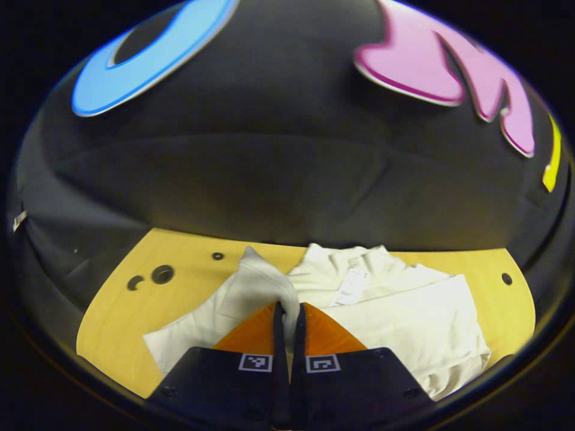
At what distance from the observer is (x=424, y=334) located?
17.5 centimetres

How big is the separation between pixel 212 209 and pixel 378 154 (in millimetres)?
257

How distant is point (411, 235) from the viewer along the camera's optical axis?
0.295m

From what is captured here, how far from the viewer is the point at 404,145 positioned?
0.161 meters

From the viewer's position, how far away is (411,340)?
0.569 feet

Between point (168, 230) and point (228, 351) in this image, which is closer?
point (228, 351)

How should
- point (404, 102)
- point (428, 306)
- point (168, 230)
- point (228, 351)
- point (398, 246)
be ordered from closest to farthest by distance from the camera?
point (228, 351)
point (404, 102)
point (428, 306)
point (398, 246)
point (168, 230)

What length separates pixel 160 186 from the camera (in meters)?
0.256

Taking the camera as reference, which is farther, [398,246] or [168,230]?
[168,230]

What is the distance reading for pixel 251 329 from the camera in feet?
0.303

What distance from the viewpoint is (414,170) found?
18.5cm

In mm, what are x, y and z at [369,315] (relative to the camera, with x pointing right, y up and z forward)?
(122, -167, 229)

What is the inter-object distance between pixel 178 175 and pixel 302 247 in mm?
268

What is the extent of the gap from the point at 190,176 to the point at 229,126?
0.106 metres

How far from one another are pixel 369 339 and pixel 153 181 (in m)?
0.418

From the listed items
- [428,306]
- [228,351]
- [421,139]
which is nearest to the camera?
[228,351]

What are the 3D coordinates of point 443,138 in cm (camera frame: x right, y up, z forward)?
(16.8, 9.7, 13.9)

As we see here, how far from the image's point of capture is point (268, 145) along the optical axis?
18.9cm

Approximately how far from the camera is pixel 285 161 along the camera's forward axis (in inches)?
8.08

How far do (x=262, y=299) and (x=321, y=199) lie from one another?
16.3 cm

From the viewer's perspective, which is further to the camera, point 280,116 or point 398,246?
point 398,246

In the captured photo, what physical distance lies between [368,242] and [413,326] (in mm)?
193

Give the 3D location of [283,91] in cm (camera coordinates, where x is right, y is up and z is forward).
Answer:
(-0.5, 12.5, 13.7)
